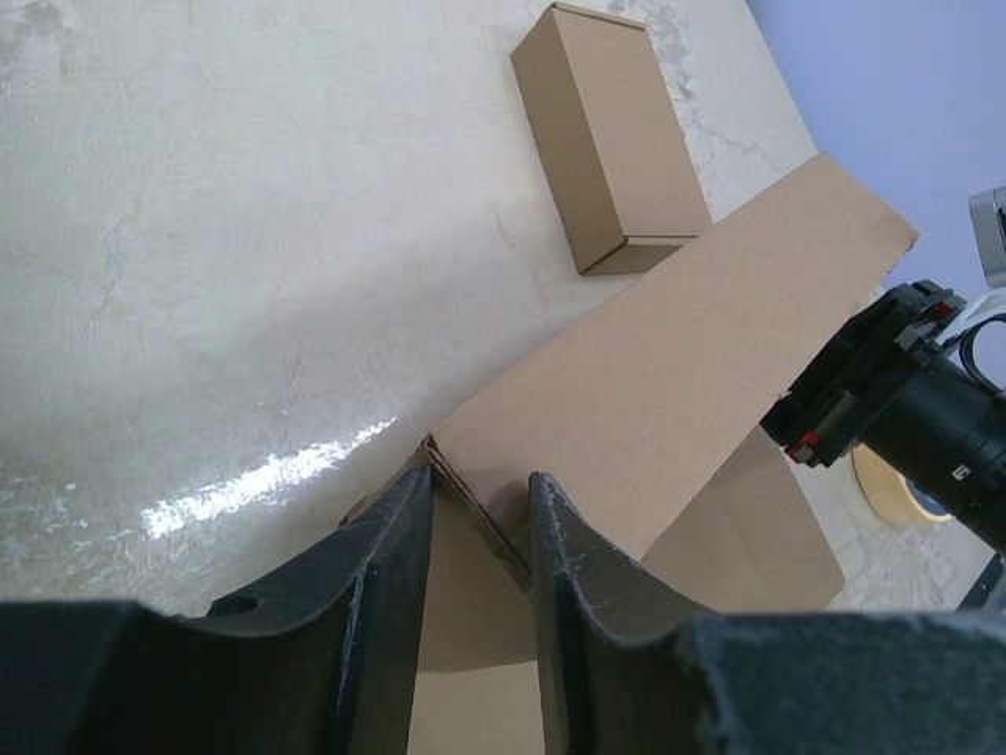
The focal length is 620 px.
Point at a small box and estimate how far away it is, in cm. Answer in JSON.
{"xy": [620, 172], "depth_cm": 40.1}
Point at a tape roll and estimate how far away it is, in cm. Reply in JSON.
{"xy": [899, 504], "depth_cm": 51.4}
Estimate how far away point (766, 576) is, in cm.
43.3
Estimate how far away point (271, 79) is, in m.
0.348
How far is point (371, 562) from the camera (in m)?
0.088
